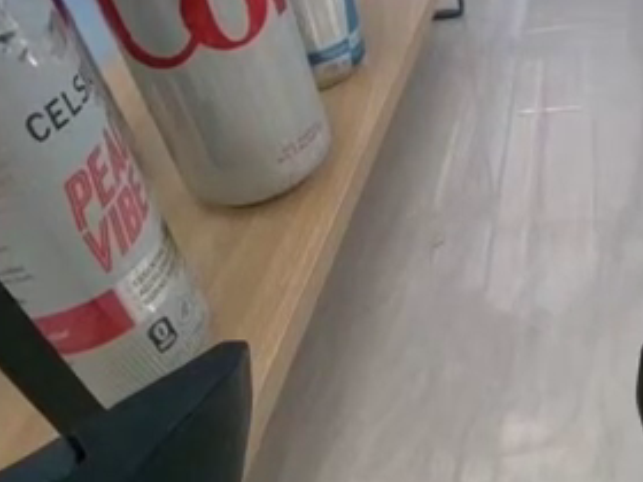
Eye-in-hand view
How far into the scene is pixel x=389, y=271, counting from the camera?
Around 33.5cm.

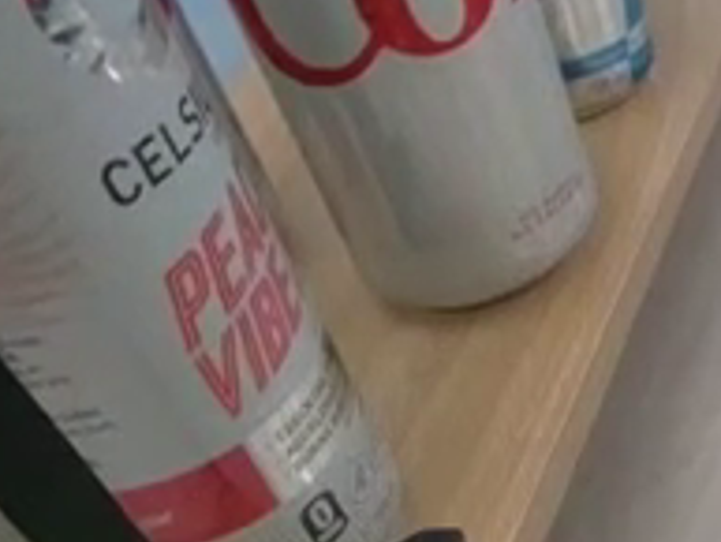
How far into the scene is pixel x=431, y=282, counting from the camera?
Around 30.7cm.

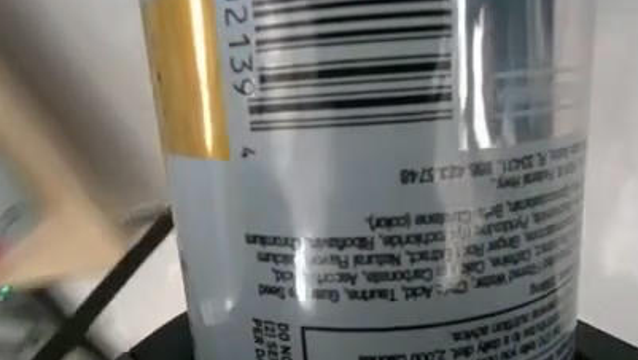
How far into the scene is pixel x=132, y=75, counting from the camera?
Around 21.2cm.

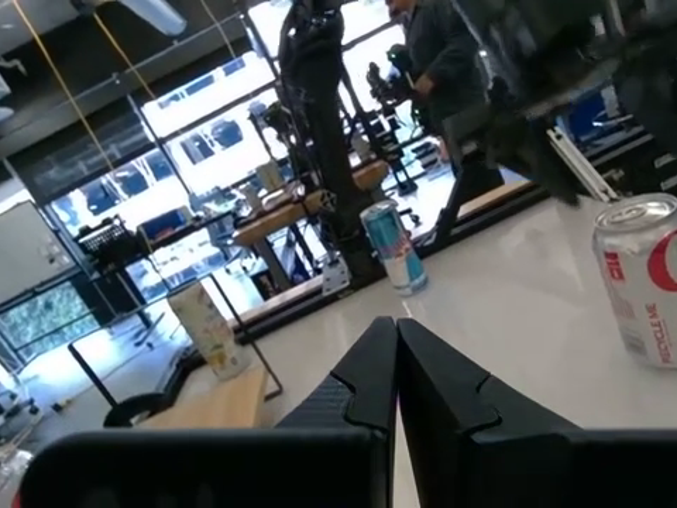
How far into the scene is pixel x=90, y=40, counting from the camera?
Around 378.5cm.

